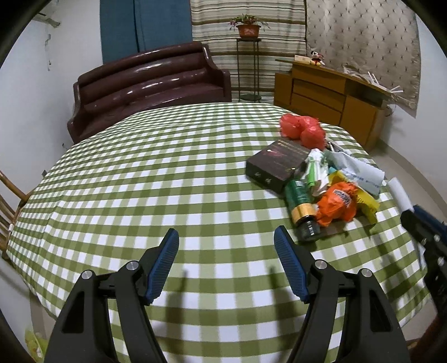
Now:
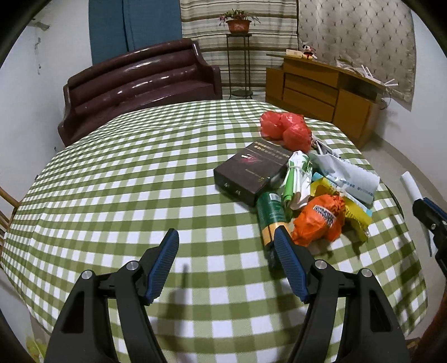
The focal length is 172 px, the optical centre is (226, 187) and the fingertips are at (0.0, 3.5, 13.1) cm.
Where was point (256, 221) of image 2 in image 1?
[285, 205]
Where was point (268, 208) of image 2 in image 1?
[296, 192]
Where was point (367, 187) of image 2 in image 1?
[374, 180]
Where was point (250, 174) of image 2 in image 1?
[278, 166]
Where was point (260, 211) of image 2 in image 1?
[288, 195]
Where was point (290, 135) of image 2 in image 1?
[308, 135]
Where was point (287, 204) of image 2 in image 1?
[311, 189]
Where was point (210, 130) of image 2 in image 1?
[233, 128]
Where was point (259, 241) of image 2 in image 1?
[288, 221]
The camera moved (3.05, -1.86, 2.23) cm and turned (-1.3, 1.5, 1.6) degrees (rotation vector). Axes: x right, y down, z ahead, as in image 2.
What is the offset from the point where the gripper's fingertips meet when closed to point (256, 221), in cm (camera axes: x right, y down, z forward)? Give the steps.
Same point in image 1: (285, 205)
Lens distortion: too large to triangulate
Depth by eye ~ 16.1 cm
Right of the camera ~ 3.0 cm
Down from the camera ~ 3.3 cm
Offset = (right, down, depth) - fingertips = (3.0, 3.3, 16.1) - (0.0, 3.5, 13.1) = (3.0, -0.2, 3.0) cm
Would the fingertips close on that exact spot? no
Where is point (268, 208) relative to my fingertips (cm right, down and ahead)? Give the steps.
Same point in image 1: (296, 192)
Lens distortion: too large to triangulate
Depth by eye ~ 14.3 cm
Right of the camera ~ 3.7 cm
Down from the camera ~ 1.8 cm
Offset = (right, down, depth) - fingertips = (3.7, 1.8, 14.3) - (0.0, 3.5, 13.1) = (3.7, -1.7, 1.2) cm
Would the fingertips close on that exact spot? no
